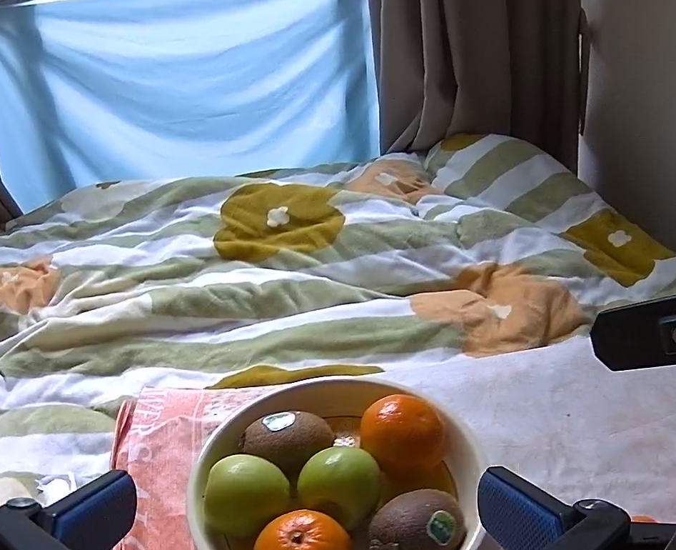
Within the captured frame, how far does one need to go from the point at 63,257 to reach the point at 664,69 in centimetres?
145.9

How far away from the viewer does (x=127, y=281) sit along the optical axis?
938 mm

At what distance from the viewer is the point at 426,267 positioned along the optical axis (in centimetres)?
91.7

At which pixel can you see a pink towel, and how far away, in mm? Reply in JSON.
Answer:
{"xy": [158, 450], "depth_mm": 387}

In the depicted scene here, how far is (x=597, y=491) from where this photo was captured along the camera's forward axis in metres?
0.34

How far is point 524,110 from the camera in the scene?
1.45 meters

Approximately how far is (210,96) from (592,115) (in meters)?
1.12

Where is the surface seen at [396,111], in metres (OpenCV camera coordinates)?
(0.161, -0.448, 1.400)

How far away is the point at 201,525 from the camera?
29.4 cm

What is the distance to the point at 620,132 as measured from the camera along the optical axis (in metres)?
1.30

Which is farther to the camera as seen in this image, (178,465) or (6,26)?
(6,26)

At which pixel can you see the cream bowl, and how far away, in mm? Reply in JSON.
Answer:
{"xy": [469, 457], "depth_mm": 339}

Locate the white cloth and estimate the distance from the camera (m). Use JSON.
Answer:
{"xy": [587, 421], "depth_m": 0.395}

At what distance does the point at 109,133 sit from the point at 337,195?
815 millimetres

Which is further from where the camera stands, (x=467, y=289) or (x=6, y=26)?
(x=6, y=26)

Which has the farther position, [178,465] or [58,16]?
[58,16]

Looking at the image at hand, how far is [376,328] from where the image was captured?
2.578 feet

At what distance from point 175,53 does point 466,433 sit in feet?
4.56

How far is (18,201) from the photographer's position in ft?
4.71

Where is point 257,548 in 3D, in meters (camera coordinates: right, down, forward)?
(-0.045, 0.154, 0.271)
